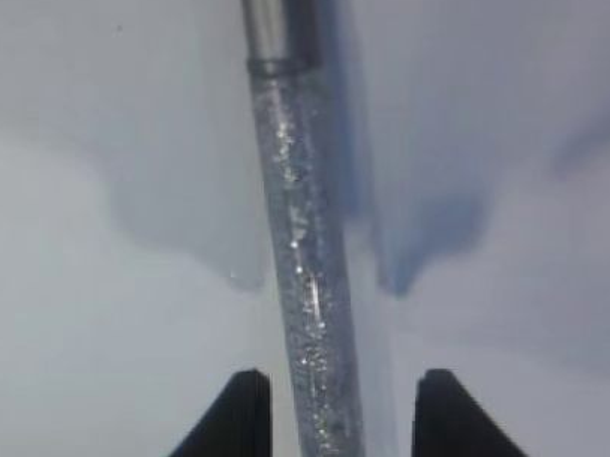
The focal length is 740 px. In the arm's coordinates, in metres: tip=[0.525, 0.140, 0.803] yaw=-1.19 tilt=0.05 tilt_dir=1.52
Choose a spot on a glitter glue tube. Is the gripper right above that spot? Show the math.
Glitter glue tube: pixel (305, 282)
Going straight down, the gripper lands at: (346, 339)
Gap right in the picture ≈ -0.008 m
Gap up in the picture ≈ 0.013 m
Picture right, in the arm's axes = (cos(yaw), sin(yaw)) = (cos(-1.19), sin(-1.19)) = (0.372, -0.928)
Picture up, in the arm's axes = (-sin(yaw), cos(yaw)) = (0.928, 0.372)
Move = gap right * picture right + gap up * picture up = -0.008 * (0.372, -0.928) + 0.013 * (0.928, 0.372) = (0.009, 0.012) m
New position = tip + move = (0.525, 0.140) + (0.009, 0.012) = (0.534, 0.152) m
Distance to move = sqrt(0.009^2 + 0.012^2) = 0.015 m
Lined up (within 0.02 m)? 0.015 < 0.02, so yes
